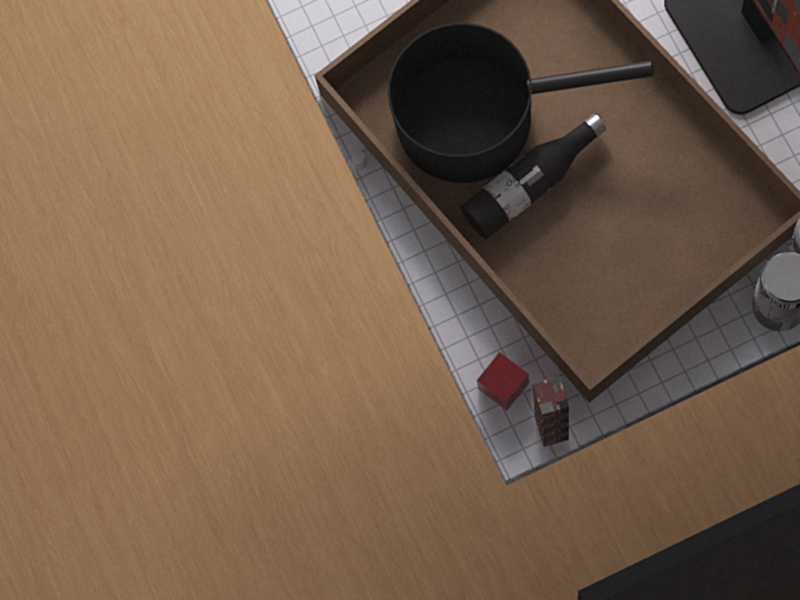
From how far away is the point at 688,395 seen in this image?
2.765 metres

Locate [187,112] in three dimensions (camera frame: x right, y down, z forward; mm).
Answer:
(-416, -367, 3939)

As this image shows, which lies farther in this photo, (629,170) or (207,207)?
(207,207)

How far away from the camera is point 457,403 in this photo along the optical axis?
3.731m

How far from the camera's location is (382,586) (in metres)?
3.646

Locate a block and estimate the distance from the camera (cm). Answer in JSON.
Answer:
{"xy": [503, 381], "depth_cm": 273.2}

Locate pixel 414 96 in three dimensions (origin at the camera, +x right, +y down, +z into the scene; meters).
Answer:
(0.021, -0.294, 2.907)

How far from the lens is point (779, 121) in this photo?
9.382ft

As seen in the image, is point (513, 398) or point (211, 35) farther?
point (211, 35)

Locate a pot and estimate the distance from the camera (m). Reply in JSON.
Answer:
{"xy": [473, 99], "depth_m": 2.898}

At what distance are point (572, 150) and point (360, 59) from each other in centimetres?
33.8

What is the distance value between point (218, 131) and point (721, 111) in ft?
4.550

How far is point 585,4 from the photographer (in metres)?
2.931

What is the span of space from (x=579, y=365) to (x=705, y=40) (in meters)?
0.514

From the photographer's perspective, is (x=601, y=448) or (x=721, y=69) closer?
(x=721, y=69)

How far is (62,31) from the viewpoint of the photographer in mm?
4010

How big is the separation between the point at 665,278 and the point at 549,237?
172 mm

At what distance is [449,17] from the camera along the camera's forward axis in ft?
9.651

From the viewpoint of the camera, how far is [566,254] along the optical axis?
9.270ft
